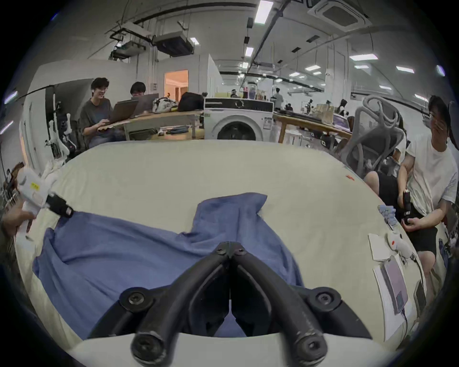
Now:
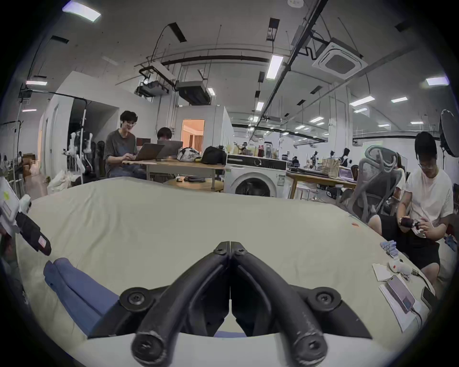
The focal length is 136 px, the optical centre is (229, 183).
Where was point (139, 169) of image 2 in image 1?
[117, 132]
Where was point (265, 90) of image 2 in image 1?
[254, 36]
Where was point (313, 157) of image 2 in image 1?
[308, 105]
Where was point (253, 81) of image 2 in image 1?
[240, 27]
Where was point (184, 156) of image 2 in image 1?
[159, 108]
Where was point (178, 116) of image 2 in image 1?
[159, 71]
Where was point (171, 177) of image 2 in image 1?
[152, 132]
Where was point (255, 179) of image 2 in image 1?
[238, 122]
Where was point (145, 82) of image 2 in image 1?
[119, 45]
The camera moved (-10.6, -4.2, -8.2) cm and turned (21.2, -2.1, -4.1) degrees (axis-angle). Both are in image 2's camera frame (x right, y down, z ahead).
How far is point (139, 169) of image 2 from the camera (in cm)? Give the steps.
Match in image 1: (117, 132)
Lens distortion: too large to triangulate
Estimated depth ≈ 130.9 cm
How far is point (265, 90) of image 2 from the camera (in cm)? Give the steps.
Match in image 1: (254, 36)
Lens distortion: too large to triangulate
Estimated depth ≈ 650.4 cm
